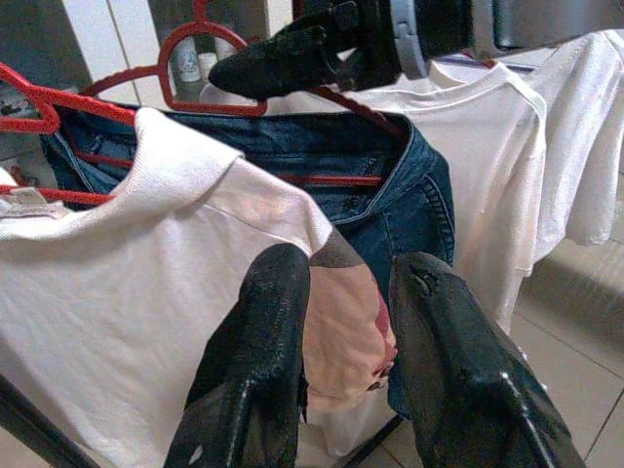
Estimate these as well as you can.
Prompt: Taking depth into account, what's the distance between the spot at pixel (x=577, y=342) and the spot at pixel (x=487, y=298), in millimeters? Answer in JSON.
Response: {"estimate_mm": 721}

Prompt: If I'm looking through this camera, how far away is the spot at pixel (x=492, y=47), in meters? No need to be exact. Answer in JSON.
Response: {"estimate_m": 0.18}

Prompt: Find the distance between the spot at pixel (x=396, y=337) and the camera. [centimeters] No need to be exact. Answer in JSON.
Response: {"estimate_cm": 9}

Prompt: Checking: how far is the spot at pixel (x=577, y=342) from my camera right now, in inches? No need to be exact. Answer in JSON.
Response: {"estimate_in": 40}

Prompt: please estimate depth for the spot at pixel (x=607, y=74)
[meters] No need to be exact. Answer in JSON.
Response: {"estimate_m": 0.48}

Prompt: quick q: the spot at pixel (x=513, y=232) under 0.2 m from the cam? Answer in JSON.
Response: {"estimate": false}

